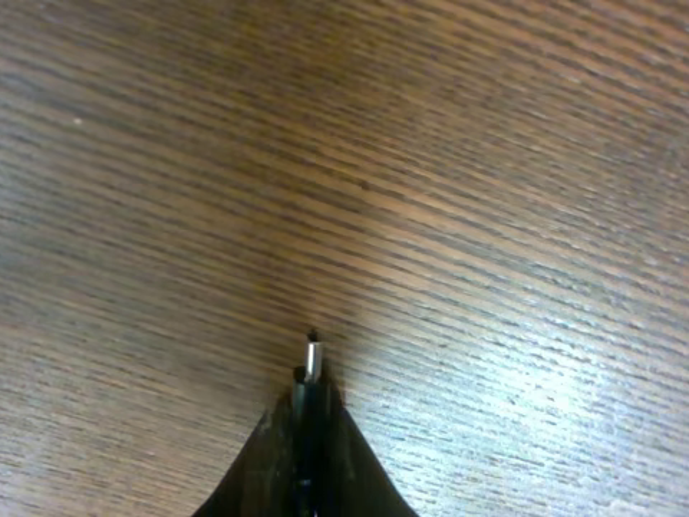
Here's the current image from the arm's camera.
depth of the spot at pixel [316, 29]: 7 centimetres.
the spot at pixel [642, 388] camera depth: 9 centimetres.
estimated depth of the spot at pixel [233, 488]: 6 centimetres.
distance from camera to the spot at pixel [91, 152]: 8 centimetres.
